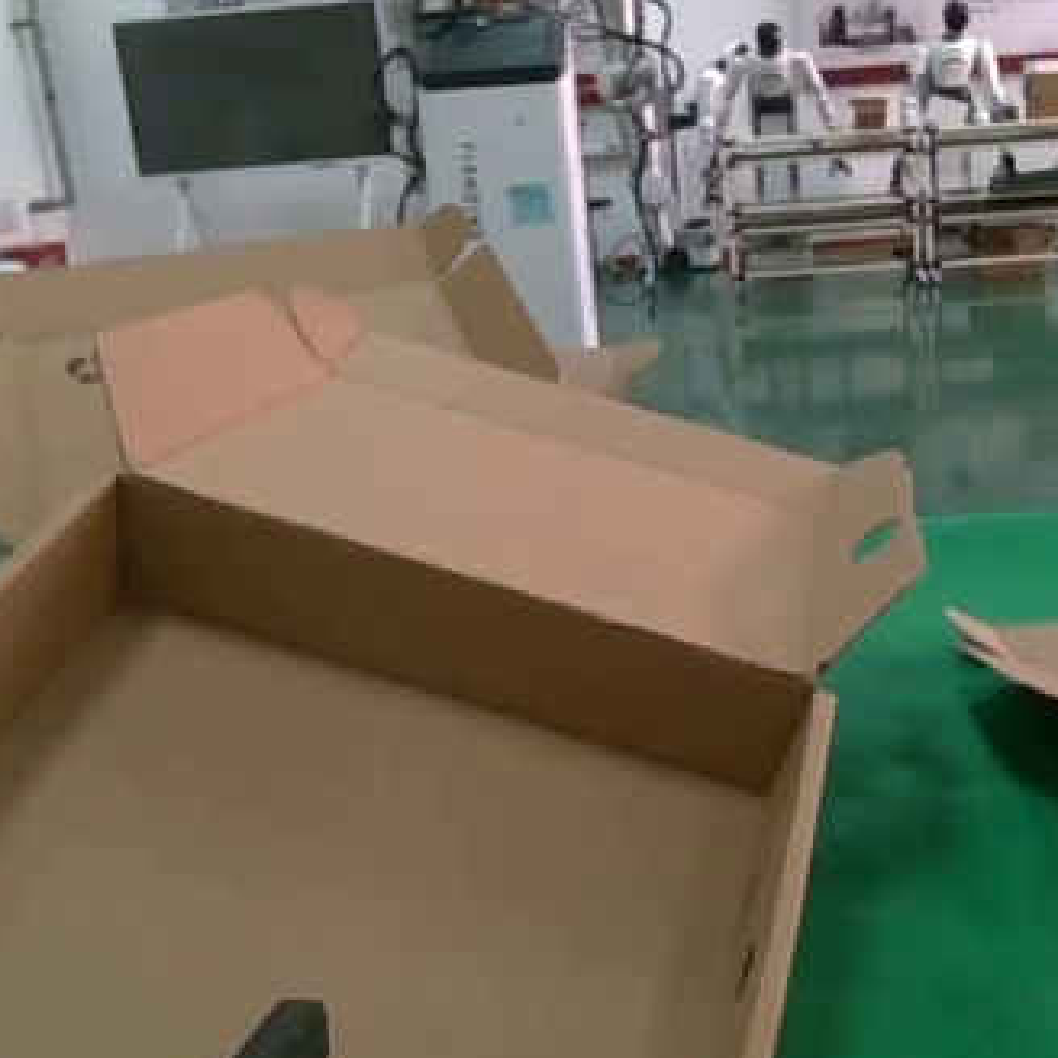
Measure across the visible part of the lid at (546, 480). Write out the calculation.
Physical size ≈ 32.0 cm
Edge pixels: (101, 356), (912, 582)
Apparent size = √((912 − 101)² + (582 − 356)²) = 842 px
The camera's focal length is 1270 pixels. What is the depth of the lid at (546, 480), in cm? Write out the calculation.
Distance from the camera = focal length × physical size ÷ apparent size = 1270 × 32.0 ÷ 842 = 48.3 cm
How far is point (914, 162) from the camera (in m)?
5.73
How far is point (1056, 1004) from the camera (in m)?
0.39
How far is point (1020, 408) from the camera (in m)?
3.90
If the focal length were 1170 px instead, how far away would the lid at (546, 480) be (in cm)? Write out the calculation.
Distance from the camera = focal length × physical size ÷ apparent size = 1170 × 32.0 ÷ 842 = 44.5 cm
